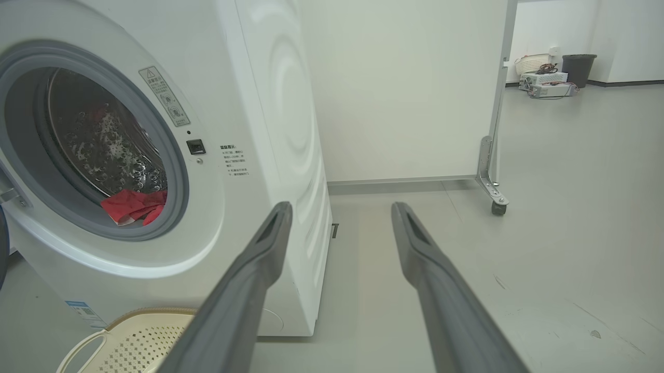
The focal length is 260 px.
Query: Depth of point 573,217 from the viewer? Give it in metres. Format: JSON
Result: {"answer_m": 0.854}
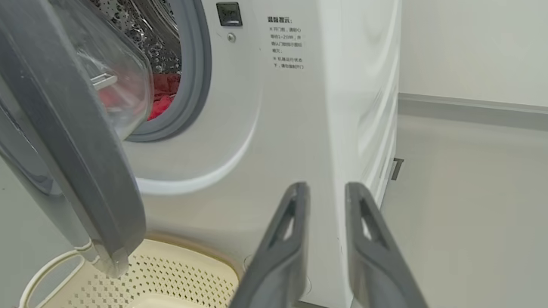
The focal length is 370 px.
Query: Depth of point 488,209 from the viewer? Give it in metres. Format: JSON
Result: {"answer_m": 0.746}
